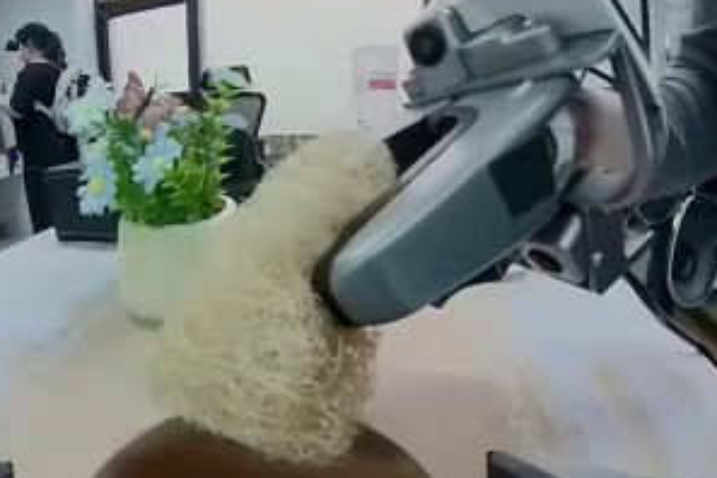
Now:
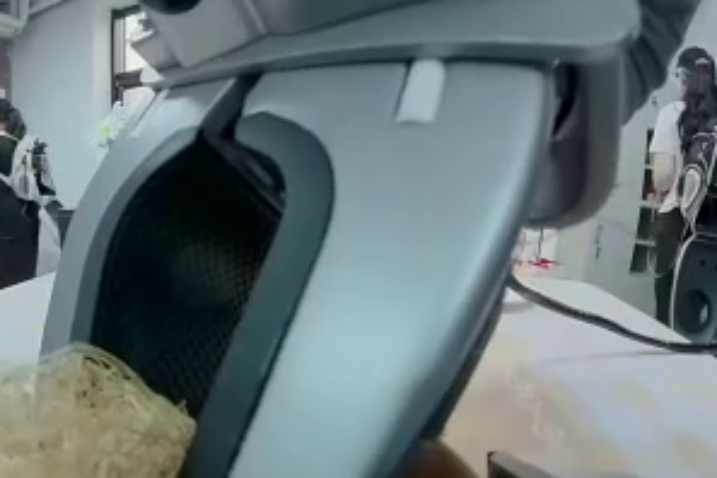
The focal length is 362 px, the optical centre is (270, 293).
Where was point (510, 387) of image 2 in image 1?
[496, 377]
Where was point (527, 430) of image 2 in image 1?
[505, 421]
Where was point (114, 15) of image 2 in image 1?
out of view
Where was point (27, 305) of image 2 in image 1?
[22, 274]
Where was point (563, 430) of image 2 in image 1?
[539, 423]
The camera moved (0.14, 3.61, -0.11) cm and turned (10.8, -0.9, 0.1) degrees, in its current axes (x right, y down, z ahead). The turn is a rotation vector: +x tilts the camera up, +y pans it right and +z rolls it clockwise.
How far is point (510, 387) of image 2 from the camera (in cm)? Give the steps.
Match in image 1: (496, 377)
Lens distortion: too large to triangulate
Depth ≈ 22.1 cm
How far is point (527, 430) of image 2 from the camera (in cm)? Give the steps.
Match in image 1: (505, 421)
Lens distortion: too large to triangulate
Depth ≈ 17.7 cm
